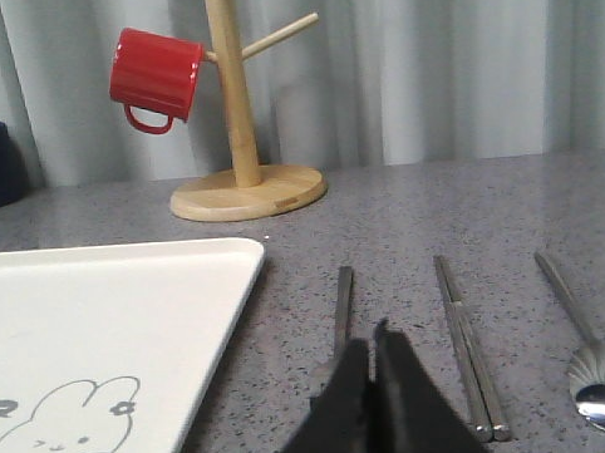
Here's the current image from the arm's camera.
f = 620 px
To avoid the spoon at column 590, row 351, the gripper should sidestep left.
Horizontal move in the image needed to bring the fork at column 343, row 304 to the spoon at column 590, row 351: right.
